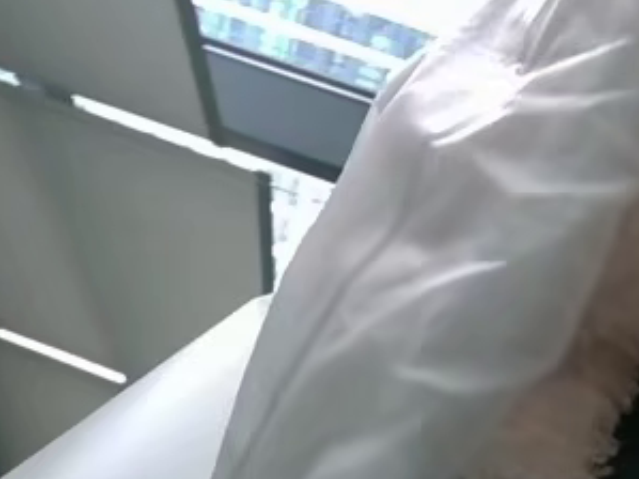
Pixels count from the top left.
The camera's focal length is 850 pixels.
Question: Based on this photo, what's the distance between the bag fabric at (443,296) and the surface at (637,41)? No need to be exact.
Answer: About 24 millimetres

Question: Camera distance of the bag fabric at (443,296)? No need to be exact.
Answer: About 66 millimetres

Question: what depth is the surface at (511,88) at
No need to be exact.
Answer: About 75 millimetres

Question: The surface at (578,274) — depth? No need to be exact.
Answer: About 62 millimetres

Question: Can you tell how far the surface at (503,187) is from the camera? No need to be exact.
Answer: About 67 millimetres

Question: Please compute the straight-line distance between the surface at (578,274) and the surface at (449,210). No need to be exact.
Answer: About 14 millimetres

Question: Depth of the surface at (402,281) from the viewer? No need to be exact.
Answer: About 72 millimetres

